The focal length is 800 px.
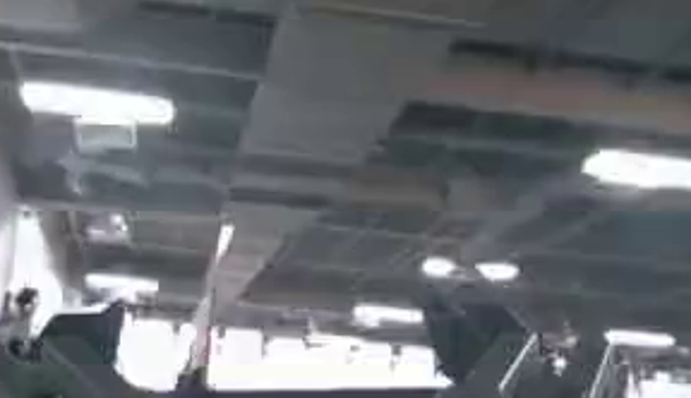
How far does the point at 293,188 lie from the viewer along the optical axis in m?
7.87

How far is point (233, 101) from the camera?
655.8cm

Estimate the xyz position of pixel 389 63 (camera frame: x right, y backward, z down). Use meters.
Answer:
(0.267, -5.104, -0.869)

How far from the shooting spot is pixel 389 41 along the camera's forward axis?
4846 mm

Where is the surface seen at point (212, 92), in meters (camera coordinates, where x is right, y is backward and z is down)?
(-1.127, -6.539, -0.894)

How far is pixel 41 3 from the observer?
495.4 cm

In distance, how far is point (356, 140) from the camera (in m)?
6.27

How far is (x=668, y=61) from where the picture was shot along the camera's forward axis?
18.778ft

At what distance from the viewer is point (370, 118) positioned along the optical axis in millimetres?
5870

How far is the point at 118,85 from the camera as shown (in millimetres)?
6393

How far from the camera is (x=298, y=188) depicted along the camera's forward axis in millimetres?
7839

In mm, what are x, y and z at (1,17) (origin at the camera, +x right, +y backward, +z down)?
(-2383, -5164, -1245)
